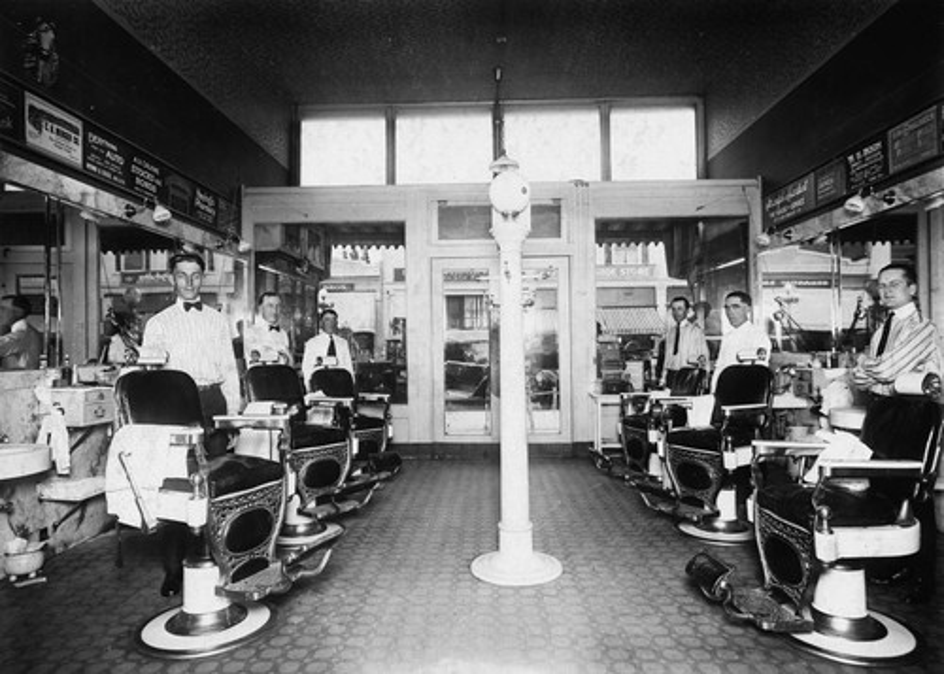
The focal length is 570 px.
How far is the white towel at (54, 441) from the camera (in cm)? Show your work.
Edge pixels: (53, 403), (59, 475)
Physical size ~ 39.8 cm
Size in pixels = sqrt((59 - 53)**2 + (475 - 403)**2) = 72 px
Depth = focal length * physical size / size in pixels = 570 * 39.8 / 72 = 315.1 cm
